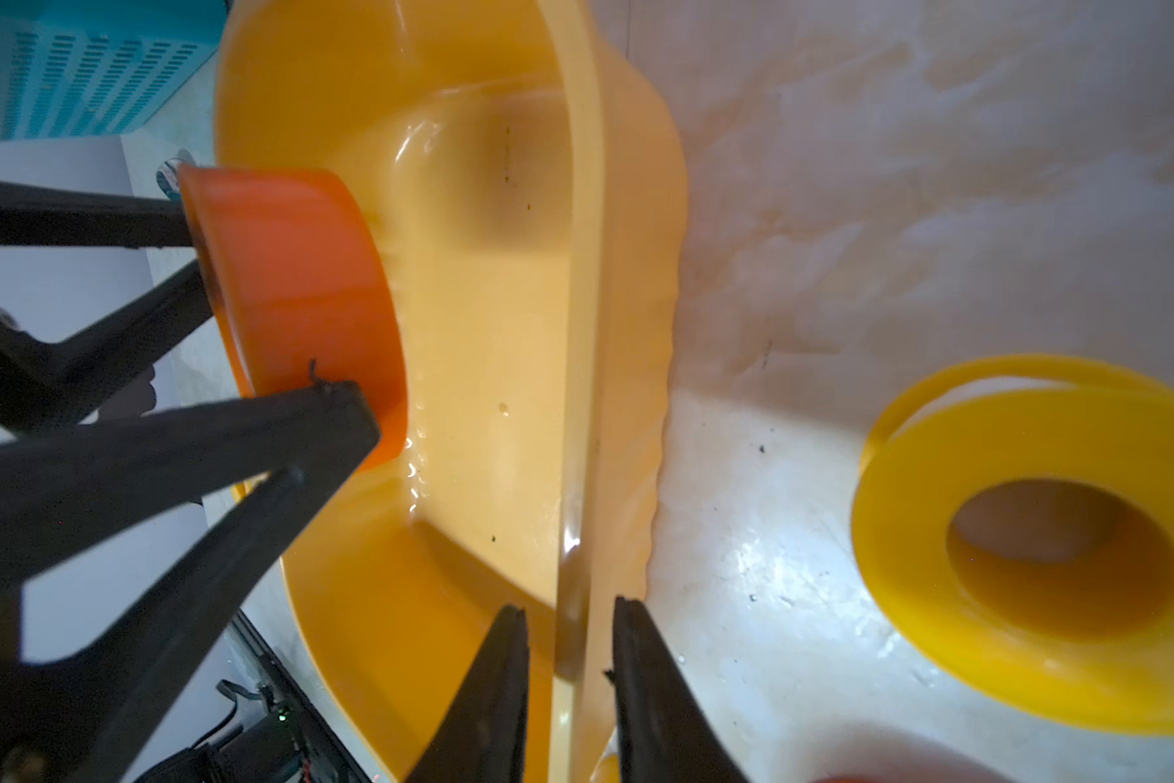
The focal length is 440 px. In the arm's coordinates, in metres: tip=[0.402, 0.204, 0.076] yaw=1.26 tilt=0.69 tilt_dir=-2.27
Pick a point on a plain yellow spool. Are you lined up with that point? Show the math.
Plain yellow spool: pixel (1055, 536)
Spot straight below the gripper: (575, 630)
Gap right in the image ≈ 0.078 m
Gap up in the image ≈ 0.022 m
Image right, in the arm's axes = (cos(yaw), sin(yaw)) = (cos(1.26), sin(1.26)) = (0.306, 0.952)
Image up, in the arm's axes = (-sin(yaw), cos(yaw)) = (-0.952, 0.306)
Move = gap right × image right + gap up × image up = 0.078 × (0.306, 0.952) + 0.022 × (-0.952, 0.306) = (0.003, 0.081) m
New position = tip + move = (0.402, 0.204) + (0.003, 0.081) = (0.405, 0.285) m
Length of the move = √(0.003² + 0.081²) = 0.081 m
Lined up (within 0.02 m)? 0.081 ≥ 0.02, so no
